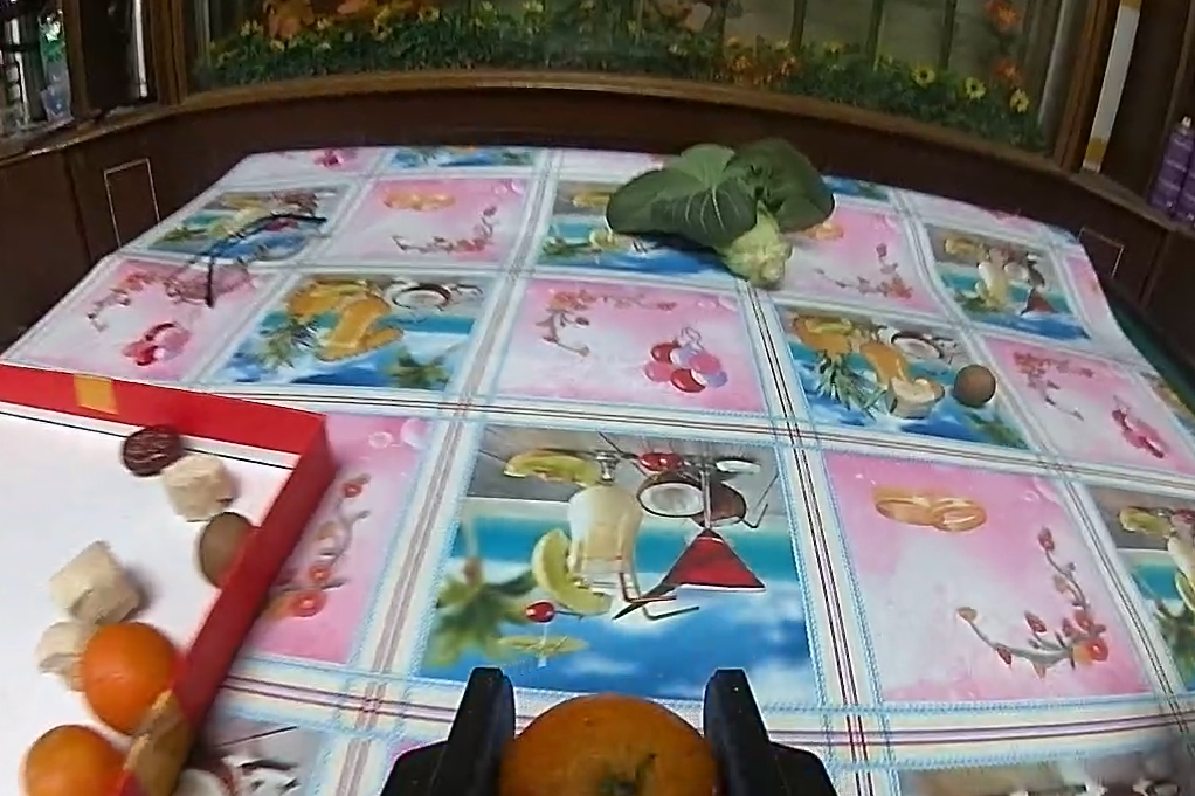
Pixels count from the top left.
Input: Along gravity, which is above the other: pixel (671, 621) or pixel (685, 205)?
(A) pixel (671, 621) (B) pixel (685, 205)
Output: (B) pixel (685, 205)
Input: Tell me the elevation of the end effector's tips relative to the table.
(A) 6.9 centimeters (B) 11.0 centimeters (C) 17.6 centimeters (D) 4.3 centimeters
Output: (A) 6.9 centimeters
